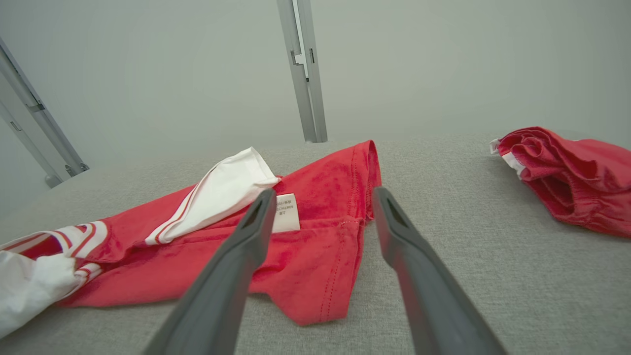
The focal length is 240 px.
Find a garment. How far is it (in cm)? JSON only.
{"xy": [575, 171], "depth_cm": 19.1}
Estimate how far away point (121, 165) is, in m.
0.514
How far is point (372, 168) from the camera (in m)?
0.237
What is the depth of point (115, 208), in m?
0.347
